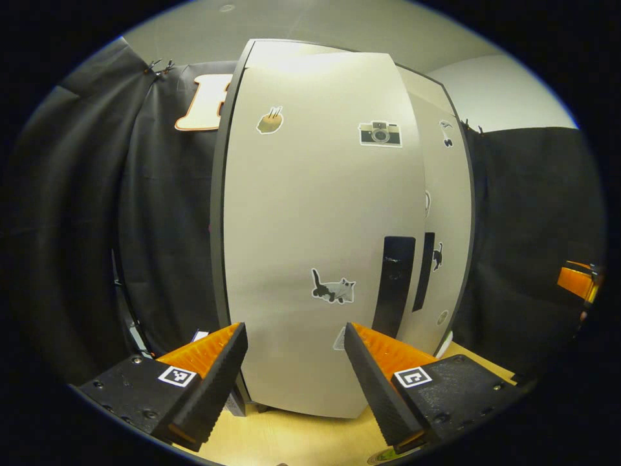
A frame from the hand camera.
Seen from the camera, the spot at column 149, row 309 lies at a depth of 0.486 meters.
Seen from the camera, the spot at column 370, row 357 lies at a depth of 0.090 meters.
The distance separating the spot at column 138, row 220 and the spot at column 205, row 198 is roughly 0.237 meters.
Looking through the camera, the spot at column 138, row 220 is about 0.467 meters away.
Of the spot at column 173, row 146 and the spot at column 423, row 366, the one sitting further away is the spot at column 173, row 146.
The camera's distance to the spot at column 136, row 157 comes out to 0.439 meters.
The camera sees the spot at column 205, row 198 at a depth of 0.570 meters.
